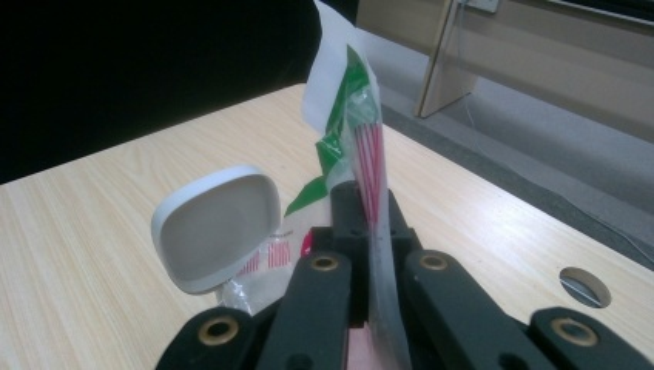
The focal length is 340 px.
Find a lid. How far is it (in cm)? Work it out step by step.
Location: (216, 219)
Edges: (162, 261), (275, 186)
Span in pixels = sqrt((275 - 162)**2 + (261 - 186)**2) = 136 px
Actual span ~ 7.4 cm
Distance from the camera = focal length * actual span / span in pixels = 340 * 7.4 / 136 = 18.5 cm
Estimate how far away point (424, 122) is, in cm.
194.0
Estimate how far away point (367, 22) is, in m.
1.910
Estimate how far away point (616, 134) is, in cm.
200.5
